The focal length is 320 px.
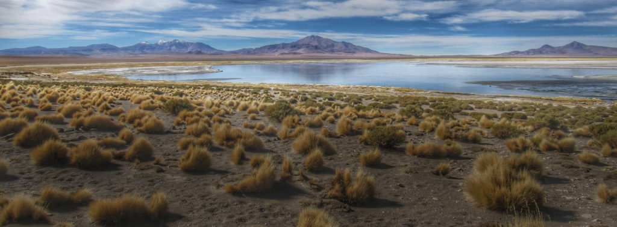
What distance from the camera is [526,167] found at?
5680 mm

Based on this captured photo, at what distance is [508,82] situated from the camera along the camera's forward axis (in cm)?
4441

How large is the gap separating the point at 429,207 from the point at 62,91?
23.2m

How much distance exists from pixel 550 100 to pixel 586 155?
22.4 metres

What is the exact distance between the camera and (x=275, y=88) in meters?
33.8

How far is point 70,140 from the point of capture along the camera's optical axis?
7566 mm

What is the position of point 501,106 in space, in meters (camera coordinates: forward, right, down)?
(18.64, 11.37, -0.41)

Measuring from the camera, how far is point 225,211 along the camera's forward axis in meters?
4.29

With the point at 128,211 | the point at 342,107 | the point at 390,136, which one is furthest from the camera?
the point at 342,107

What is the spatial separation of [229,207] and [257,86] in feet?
105

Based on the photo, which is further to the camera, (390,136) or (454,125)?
(454,125)

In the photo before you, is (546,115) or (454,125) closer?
(454,125)

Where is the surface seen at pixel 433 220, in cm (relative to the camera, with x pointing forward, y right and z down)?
(418, 166, 141)

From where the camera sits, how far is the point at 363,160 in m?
6.61

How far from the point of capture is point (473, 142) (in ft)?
29.4

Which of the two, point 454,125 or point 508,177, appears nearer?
point 508,177

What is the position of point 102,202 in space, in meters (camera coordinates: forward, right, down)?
(3.71, -2.42, 1.05)

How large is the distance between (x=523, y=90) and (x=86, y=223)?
4112 cm

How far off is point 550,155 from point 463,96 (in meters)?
22.7

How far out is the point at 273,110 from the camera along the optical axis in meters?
13.2

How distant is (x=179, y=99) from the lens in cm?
1592

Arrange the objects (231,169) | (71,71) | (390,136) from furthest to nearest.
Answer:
(71,71) → (390,136) → (231,169)

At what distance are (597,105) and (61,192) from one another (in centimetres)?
2756
